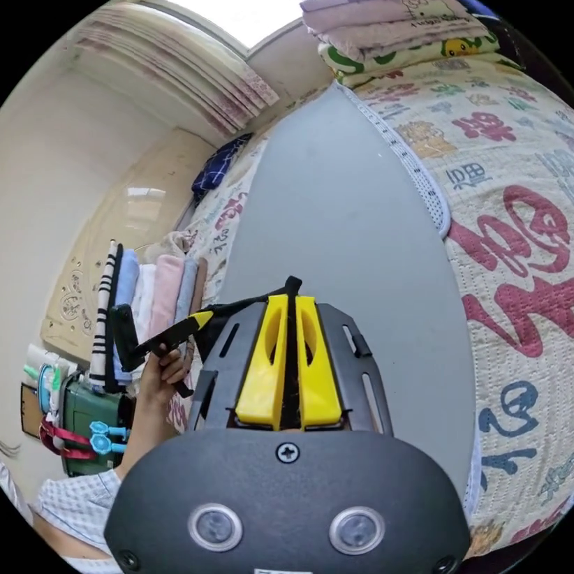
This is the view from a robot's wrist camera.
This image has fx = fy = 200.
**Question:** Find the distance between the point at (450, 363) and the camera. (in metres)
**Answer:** 0.21 metres

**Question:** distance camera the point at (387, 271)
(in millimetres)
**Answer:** 329 millimetres

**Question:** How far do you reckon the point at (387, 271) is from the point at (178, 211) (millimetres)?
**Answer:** 2106 millimetres

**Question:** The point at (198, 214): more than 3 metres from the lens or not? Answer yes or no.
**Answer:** no

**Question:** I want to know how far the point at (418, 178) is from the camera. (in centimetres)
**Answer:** 36 centimetres

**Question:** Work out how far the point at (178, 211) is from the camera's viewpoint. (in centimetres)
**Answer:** 180 centimetres

